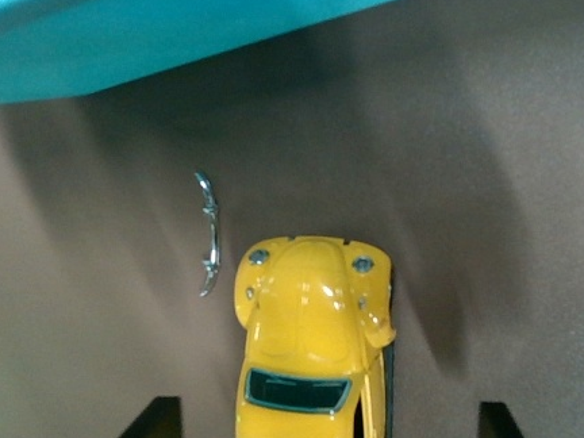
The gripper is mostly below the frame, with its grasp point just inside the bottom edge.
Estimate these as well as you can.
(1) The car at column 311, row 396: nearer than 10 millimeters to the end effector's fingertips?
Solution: nope
